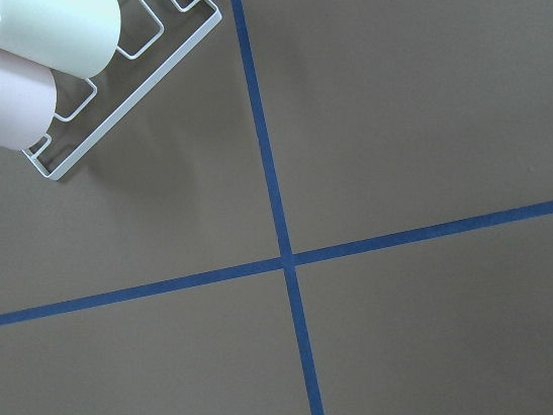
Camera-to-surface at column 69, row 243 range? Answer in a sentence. From where the picture was taken, the surface at column 69, row 243 is about 17.2 inches away.
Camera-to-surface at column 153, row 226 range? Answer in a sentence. From where the picture was taken, the surface at column 153, row 226 is about 16.7 inches away.
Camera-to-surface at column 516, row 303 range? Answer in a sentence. From where the picture was taken, the surface at column 516, row 303 is about 14.5 inches away.
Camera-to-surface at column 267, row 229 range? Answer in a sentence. From where the picture was taken, the surface at column 267, row 229 is about 16.0 inches away.
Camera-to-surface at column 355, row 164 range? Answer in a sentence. From where the picture was taken, the surface at column 355, row 164 is about 15.9 inches away.
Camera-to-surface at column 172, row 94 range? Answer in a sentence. From where the picture was taken, the surface at column 172, row 94 is about 17.3 inches away.
